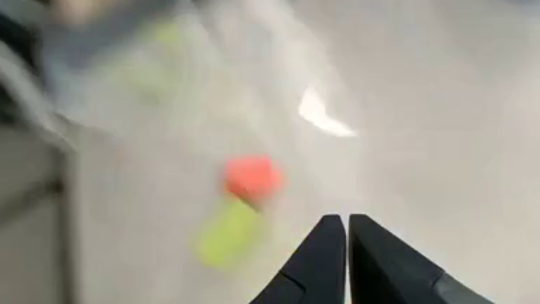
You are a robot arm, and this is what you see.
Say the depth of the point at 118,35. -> 60.2 cm
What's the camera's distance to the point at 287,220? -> 42.0 cm
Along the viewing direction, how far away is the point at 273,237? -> 41.9 cm
